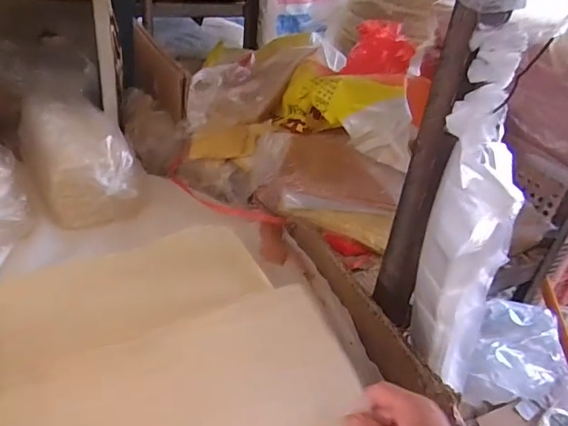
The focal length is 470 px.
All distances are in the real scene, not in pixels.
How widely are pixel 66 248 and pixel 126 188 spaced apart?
0.421 feet

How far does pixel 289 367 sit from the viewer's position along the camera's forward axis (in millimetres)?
463

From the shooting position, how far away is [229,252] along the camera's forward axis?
628 millimetres

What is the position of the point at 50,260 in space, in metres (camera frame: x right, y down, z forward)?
(-0.339, 0.069, 0.673)

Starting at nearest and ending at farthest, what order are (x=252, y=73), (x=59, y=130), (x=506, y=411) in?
(x=59, y=130)
(x=506, y=411)
(x=252, y=73)

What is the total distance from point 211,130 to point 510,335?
0.673 meters

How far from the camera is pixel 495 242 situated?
1.483 ft

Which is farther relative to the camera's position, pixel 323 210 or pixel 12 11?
pixel 12 11

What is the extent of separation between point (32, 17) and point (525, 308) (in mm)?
1253

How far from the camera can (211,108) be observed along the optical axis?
102.0 cm

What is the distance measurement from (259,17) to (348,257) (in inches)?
47.37

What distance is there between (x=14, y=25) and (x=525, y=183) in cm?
126.4

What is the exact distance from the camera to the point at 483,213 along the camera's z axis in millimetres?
448

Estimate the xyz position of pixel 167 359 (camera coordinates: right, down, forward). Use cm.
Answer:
(-11.9, 14.9, 47.6)

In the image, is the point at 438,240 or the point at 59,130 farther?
the point at 59,130

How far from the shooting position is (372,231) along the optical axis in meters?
0.739

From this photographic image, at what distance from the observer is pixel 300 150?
866mm

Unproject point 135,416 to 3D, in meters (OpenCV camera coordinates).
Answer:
(-0.143, 0.196, 0.449)

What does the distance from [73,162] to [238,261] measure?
0.331m

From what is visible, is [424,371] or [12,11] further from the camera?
[12,11]

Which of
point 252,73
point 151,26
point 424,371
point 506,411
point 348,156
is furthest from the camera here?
point 151,26

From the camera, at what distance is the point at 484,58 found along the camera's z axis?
0.446m

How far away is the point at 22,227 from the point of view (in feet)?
2.372
